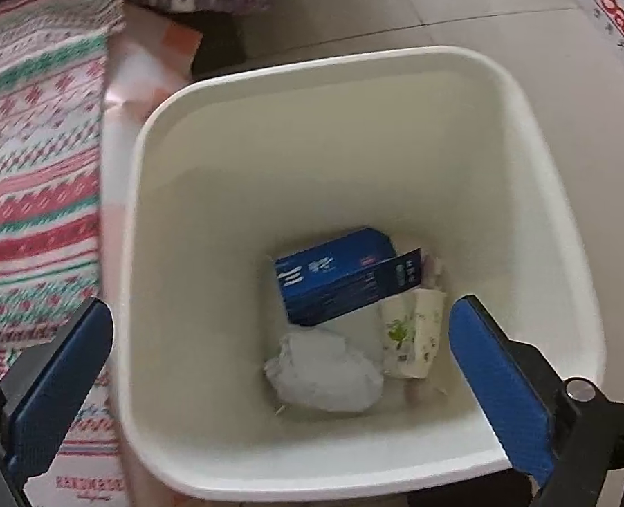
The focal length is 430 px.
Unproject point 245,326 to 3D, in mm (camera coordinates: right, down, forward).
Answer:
(-62, 70, 398)

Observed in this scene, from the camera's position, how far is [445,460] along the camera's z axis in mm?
164

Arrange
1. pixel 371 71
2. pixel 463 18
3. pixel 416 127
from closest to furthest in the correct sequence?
pixel 371 71 → pixel 416 127 → pixel 463 18

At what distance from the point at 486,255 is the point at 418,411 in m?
0.179

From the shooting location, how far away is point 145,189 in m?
0.221

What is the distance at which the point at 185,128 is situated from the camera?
24.5 cm

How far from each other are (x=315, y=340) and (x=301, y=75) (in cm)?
24.6

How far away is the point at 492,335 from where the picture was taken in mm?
93

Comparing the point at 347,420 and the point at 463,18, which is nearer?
the point at 347,420

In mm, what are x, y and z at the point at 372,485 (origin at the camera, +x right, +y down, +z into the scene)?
(26, 97, 158)

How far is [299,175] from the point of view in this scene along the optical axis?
0.317m

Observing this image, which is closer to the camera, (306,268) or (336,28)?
(306,268)

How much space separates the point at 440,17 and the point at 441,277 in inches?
16.64

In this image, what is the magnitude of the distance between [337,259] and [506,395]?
0.333 m

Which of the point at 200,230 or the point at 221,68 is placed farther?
the point at 221,68

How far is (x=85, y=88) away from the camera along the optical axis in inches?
9.58

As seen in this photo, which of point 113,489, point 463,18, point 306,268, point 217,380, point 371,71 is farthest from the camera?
point 463,18

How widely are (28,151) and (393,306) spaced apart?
0.344m

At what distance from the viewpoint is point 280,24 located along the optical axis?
1.960 ft

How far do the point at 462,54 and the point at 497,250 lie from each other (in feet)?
0.431

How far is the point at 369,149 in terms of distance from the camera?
29.1cm

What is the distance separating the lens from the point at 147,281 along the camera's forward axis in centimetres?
21.1

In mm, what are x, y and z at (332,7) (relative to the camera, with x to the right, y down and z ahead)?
(38, -388, 601)
